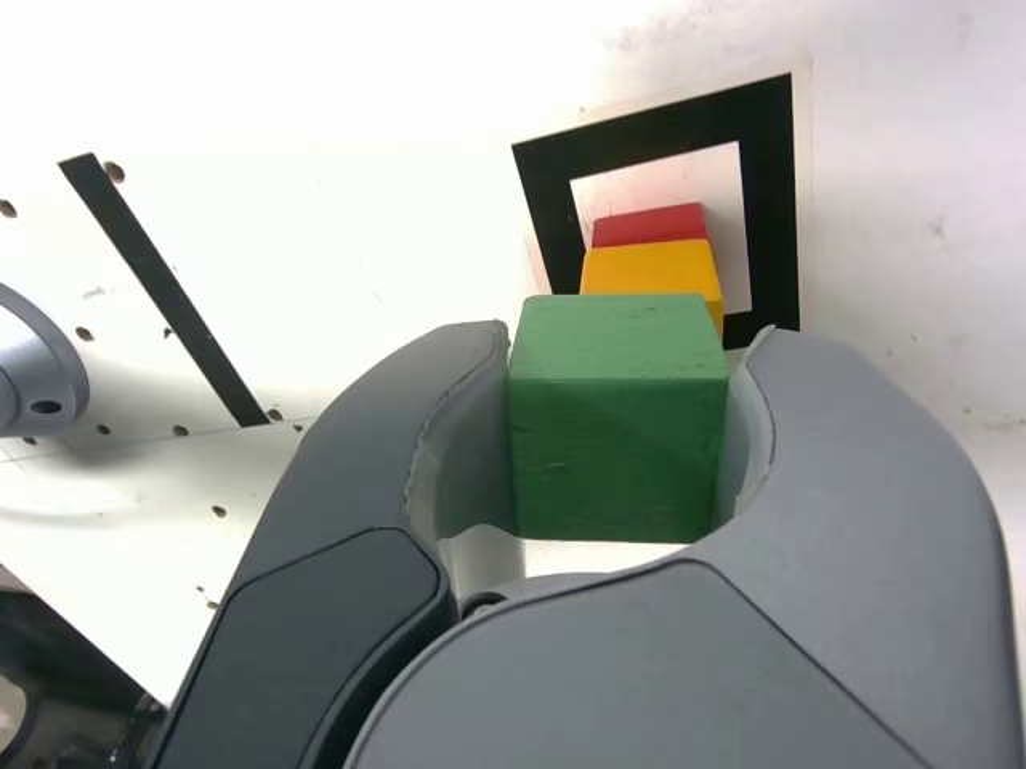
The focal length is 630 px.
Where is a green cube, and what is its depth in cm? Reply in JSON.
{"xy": [626, 444], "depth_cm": 10.7}
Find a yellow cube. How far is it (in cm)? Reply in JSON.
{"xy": [678, 265], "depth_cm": 19.8}
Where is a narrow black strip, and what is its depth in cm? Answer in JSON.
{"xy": [84, 169], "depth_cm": 26.4}
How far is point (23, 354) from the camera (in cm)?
31.3
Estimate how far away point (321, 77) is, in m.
0.227
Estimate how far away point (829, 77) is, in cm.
20.4
